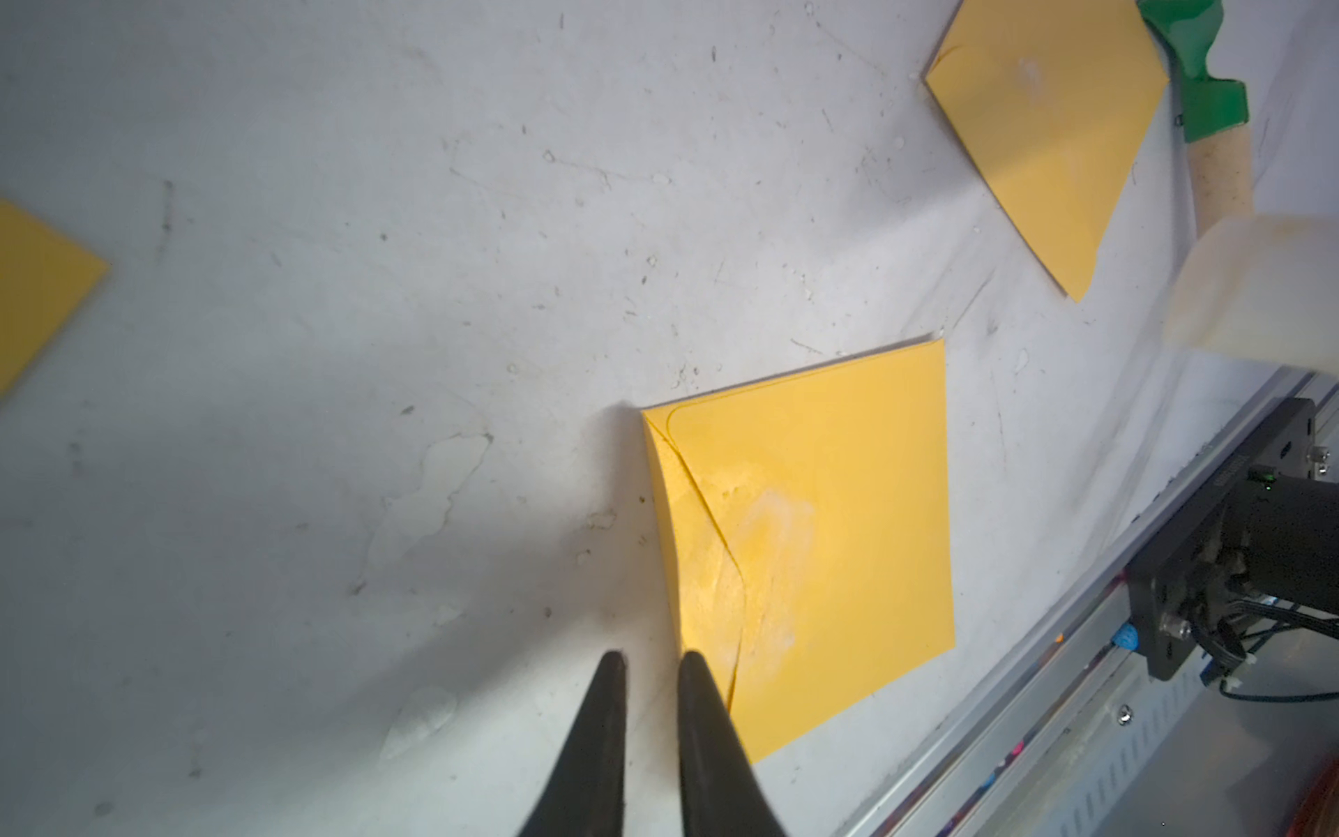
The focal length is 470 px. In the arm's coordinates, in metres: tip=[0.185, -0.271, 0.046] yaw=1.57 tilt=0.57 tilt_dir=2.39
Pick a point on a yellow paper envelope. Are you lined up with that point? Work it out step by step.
Yellow paper envelope: at (1048, 79)
Going straight down, the gripper lands at: (612, 611)
Error right in the picture ≈ 0.163 m
Error up in the picture ≈ 0.158 m
Picture right, in the arm's axes = (cos(yaw), sin(yaw)) = (cos(1.57), sin(1.57)) = (0.001, 1.000)
Picture up, in the arm's axes = (-sin(yaw), cos(yaw)) = (-1.000, 0.001)
Move = error right × picture right + error up × picture up = 0.163 × (0.001, 1.000) + 0.158 × (-1.000, 0.001) = (-0.158, 0.163) m
Goal = tip + move = (0.185, -0.271) + (-0.158, 0.163) = (0.027, -0.108) m
Distance to move = √((-0.158)² + 0.163²) = 0.227 m
Lined up (within 0.02 m)? 0.227 ≥ 0.02, so no
